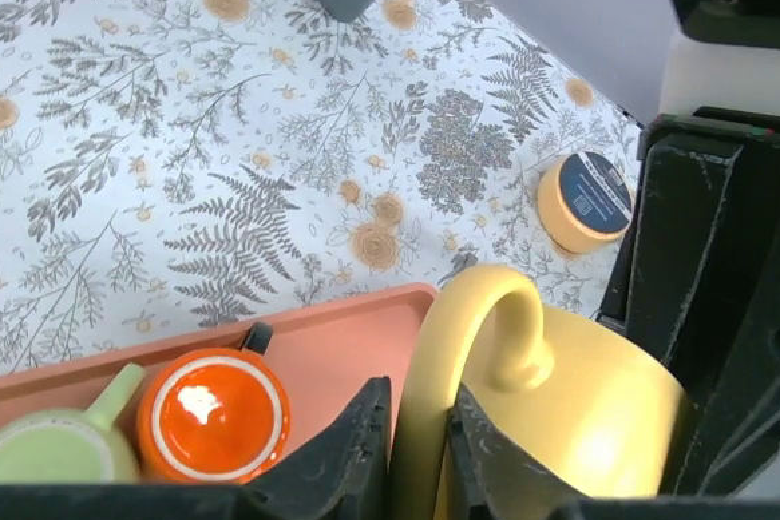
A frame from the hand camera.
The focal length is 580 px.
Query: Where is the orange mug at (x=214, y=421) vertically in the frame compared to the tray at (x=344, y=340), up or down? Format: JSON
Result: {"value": "down"}
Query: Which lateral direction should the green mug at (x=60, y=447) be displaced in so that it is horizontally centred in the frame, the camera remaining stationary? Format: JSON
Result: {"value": "right"}
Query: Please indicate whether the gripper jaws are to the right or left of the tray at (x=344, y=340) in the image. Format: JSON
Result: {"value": "right"}
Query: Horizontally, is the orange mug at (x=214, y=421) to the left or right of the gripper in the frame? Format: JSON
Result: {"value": "left"}
